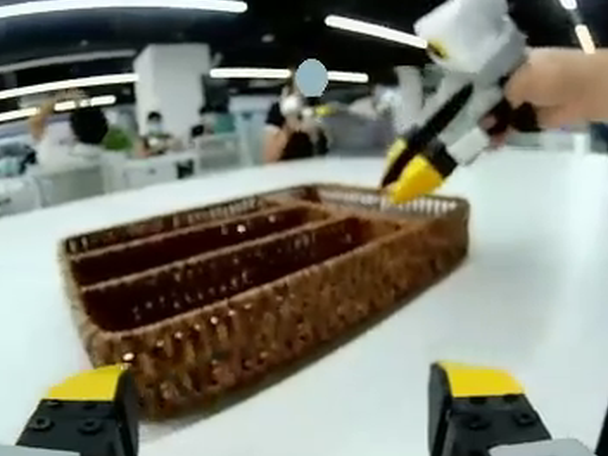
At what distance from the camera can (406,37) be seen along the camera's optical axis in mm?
3951

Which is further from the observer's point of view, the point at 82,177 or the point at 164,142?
the point at 164,142

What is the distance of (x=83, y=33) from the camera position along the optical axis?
3.264 meters

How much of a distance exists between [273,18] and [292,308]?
4.382 meters

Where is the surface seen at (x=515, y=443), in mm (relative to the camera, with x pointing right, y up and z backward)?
(50, -49, -63)

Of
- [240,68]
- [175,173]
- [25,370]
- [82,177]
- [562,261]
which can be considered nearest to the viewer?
[25,370]

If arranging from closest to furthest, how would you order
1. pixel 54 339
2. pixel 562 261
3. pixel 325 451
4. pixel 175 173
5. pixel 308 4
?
pixel 325 451
pixel 54 339
pixel 562 261
pixel 175 173
pixel 308 4

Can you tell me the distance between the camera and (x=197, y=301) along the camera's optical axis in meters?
0.252

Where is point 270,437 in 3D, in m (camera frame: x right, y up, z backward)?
(-0.013, -0.094, -0.144)

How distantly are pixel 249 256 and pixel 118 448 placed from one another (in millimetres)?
206

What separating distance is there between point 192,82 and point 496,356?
4156 mm

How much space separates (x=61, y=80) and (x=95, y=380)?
521.1cm

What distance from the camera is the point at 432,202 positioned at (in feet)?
1.265

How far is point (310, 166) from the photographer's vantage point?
47.22 inches

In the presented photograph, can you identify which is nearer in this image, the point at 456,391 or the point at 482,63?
the point at 456,391

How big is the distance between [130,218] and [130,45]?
403.0cm

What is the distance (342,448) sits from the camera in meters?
0.136

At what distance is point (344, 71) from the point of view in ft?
14.223

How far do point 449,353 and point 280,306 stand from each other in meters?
0.103

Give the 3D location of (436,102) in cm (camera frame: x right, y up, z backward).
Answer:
(12.4, 11.3, -31.0)

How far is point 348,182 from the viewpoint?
0.827 m

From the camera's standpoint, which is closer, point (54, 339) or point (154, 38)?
point (54, 339)

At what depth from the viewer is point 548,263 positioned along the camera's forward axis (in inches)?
11.50
